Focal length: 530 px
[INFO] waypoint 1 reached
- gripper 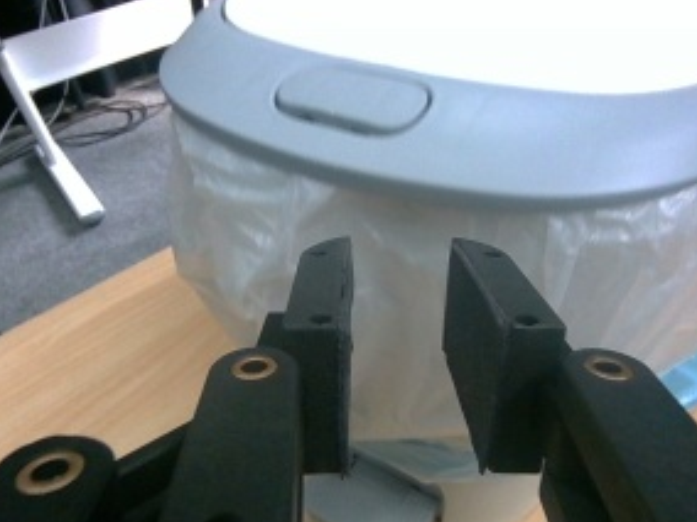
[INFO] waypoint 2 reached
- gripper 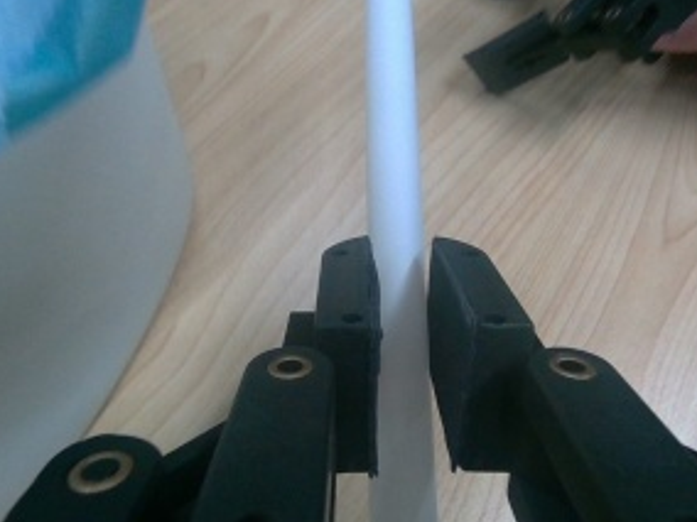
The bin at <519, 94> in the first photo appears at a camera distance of 5.0 in.
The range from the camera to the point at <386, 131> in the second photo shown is 4.6 in.
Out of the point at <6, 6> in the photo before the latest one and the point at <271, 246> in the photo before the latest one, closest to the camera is the point at <271, 246> in the photo before the latest one.
